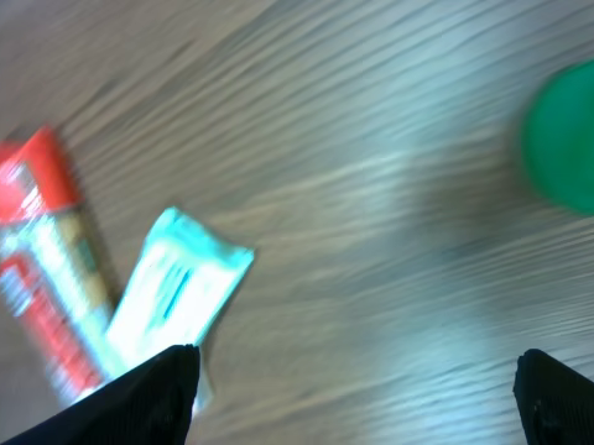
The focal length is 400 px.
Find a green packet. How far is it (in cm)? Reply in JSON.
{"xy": [191, 270], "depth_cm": 29.5}
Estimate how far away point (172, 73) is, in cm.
28.8
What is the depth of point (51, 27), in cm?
30.1
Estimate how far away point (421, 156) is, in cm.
26.3
